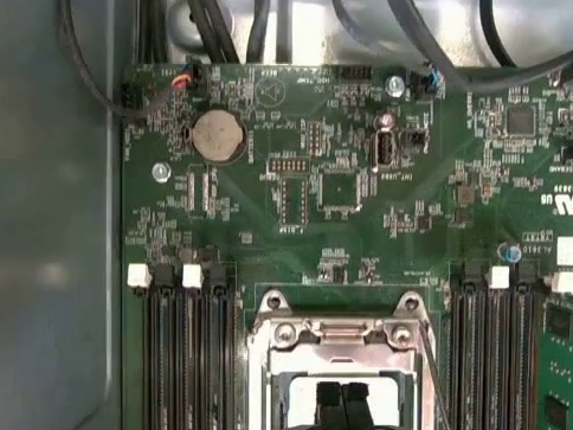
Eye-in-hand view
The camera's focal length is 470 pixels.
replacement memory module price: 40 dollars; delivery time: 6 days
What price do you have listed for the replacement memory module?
40 dollars
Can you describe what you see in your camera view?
I'm looking down at a green circuit board fitted inside a metal case, with a metal processor socket at the bottom center and dark memory slots on both sides of it. A round silver battery sits in the upper left part of the board, and several dark cables run across the top. The dark tips of my gripper are visible at the bottom edge, over the socket.
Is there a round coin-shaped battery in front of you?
Yes, there is.
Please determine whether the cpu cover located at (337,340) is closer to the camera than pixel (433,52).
Nope.
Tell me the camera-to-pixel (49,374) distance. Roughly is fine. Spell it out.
One hundred forty-nine millimetres.
